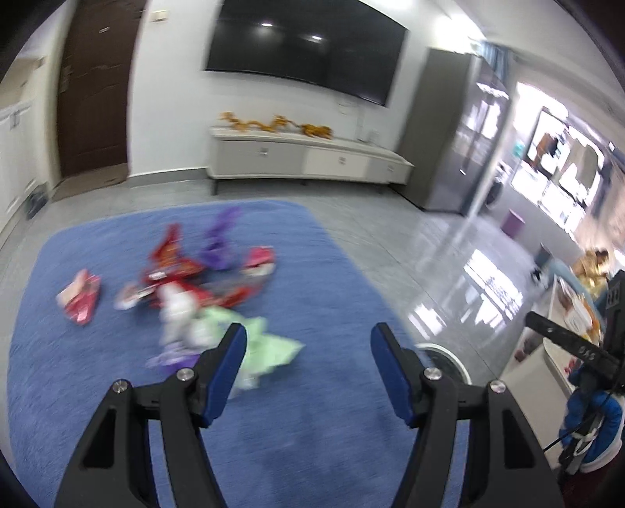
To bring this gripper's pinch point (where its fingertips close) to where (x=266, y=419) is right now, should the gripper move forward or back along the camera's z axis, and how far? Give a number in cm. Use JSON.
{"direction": "forward", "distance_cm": 6.4}

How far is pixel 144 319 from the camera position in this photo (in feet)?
0.776

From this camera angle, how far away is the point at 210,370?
0.252 feet

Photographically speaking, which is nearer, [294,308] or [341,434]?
[341,434]

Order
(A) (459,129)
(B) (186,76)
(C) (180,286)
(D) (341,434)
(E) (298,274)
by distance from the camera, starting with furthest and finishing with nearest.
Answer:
(A) (459,129) > (B) (186,76) > (E) (298,274) > (C) (180,286) > (D) (341,434)

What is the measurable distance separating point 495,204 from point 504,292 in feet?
8.184

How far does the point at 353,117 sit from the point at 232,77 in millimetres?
1086

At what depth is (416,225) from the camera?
1.826m

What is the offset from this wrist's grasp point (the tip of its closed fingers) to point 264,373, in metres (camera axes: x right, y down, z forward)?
(-0.048, 0.083, 0.102)

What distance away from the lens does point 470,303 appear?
120.4 cm

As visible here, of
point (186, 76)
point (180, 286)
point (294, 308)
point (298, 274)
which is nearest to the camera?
point (180, 286)

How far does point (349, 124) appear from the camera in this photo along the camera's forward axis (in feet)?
6.038

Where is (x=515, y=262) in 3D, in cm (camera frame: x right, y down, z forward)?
(238.5, -0.7, 202.0)

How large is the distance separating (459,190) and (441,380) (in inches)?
111.82

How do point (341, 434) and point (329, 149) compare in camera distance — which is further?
point (329, 149)

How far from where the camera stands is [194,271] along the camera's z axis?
284 millimetres

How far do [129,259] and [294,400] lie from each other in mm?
312

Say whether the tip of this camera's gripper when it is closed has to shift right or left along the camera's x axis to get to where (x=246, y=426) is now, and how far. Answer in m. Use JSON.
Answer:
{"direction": "left", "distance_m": 0.060}

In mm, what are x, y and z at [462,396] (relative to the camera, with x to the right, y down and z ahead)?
(55, 48, 64)

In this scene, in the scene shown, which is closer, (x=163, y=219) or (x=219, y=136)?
(x=163, y=219)

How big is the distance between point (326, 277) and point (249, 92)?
1599 mm

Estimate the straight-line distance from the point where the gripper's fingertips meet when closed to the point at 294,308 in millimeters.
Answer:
182

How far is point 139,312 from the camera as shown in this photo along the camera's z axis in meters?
0.241

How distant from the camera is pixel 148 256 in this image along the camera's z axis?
0.311m

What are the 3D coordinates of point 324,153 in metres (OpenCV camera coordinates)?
(0.108, -0.801, 1.626)

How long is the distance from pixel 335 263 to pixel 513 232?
152.85 inches

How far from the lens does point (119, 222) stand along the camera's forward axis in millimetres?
347
